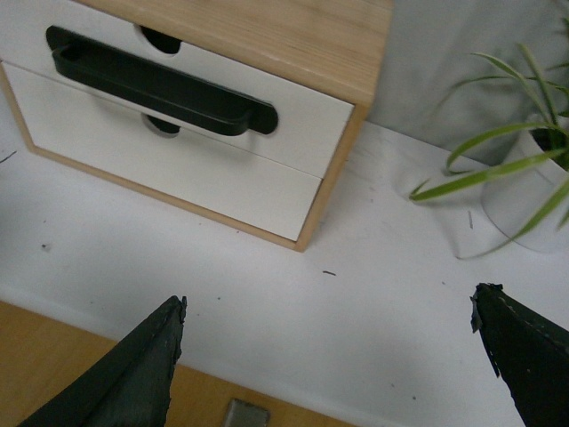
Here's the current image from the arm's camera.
The drawer at pixel column 301, row 133 sits 30 cm from the camera.
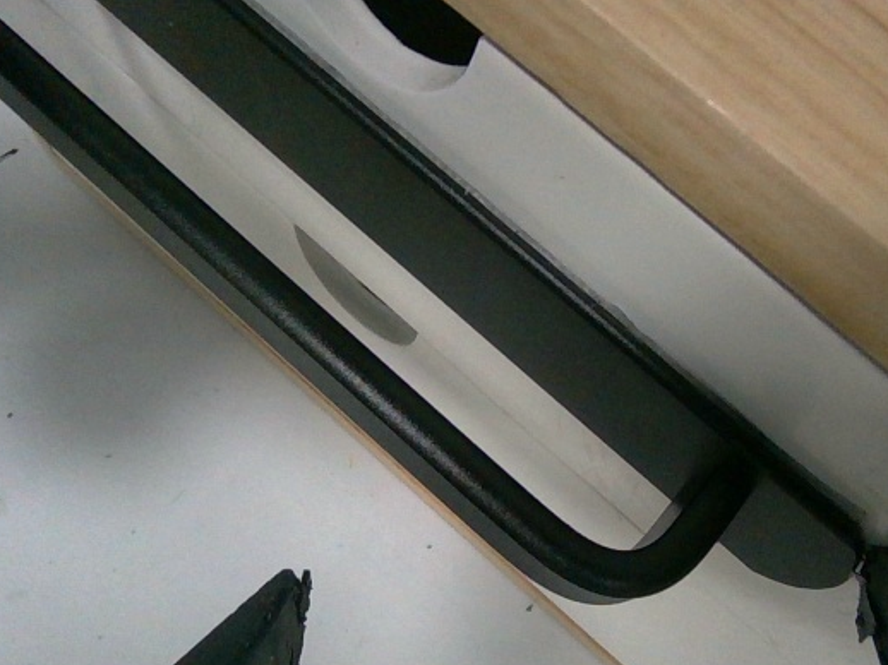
The handle at pixel column 465, row 461 sits 9 cm from the camera.
